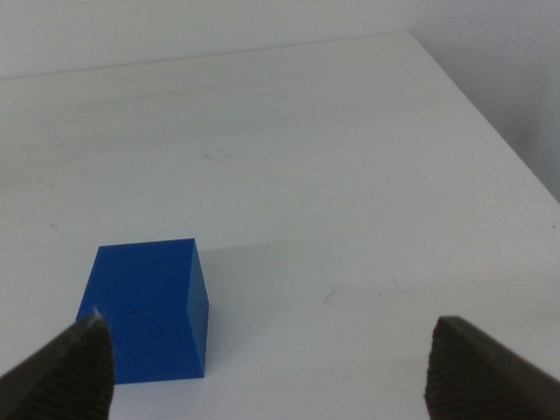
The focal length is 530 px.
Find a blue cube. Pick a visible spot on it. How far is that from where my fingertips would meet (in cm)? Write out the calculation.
Where the fingertips would meet: pixel (272, 349), depth ~ 11.9 cm
Blue cube: pixel (146, 293), depth ~ 25.1 cm
Ahead = object depth - fingertip depth = 25.1 - 11.9 = 13.2 cm
Right of the fingertips ~ -5.3 cm
Down from the fingertips ~ 0.9 cm
Straight-line distance = sqrt(ahead**2 + right**2 + down**2) = sqrt(13.2**2 + (-5.3)**2 + 0.9**2) = 14.3 cm
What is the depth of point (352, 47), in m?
0.59
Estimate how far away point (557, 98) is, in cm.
57.7
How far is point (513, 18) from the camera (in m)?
0.61
